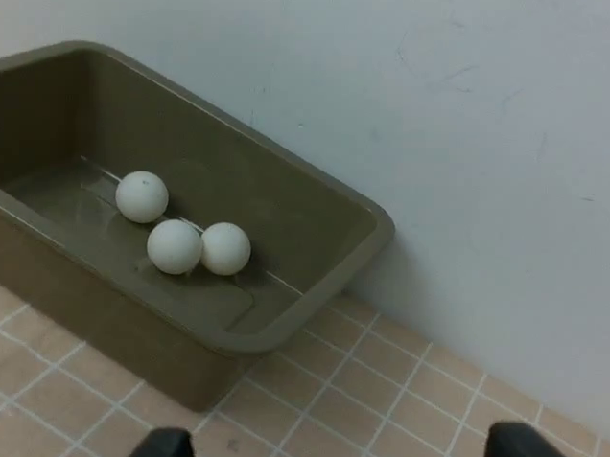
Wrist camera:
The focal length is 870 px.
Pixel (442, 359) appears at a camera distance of 0.689 meters.
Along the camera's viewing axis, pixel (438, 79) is 0.614 meters out.
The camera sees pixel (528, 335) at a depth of 0.665 meters.
